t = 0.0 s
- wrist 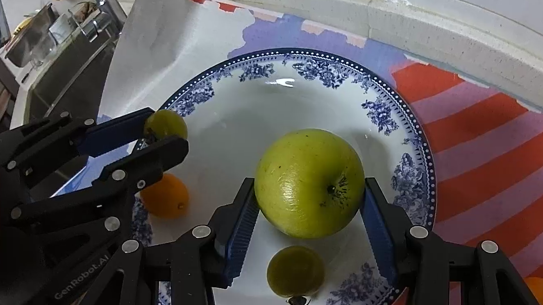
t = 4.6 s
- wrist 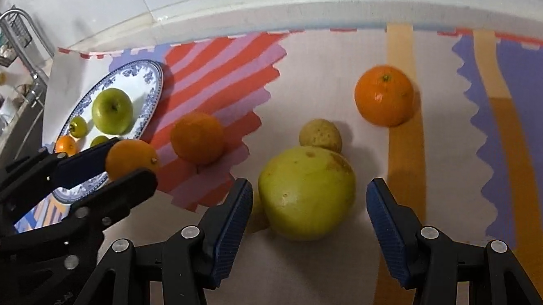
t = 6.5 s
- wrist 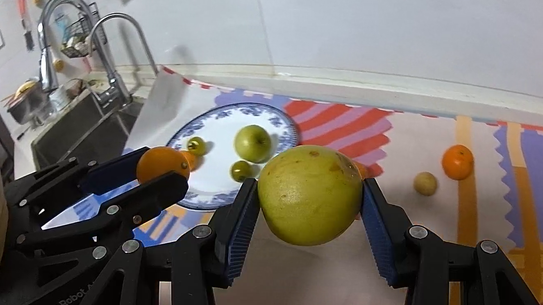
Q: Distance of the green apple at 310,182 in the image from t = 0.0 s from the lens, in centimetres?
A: 9.0 centimetres
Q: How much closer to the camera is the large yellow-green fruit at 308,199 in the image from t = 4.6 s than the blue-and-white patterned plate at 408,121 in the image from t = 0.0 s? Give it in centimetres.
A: 4.6 centimetres
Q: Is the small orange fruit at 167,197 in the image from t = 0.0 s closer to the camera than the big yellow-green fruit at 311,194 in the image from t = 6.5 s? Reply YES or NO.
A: NO
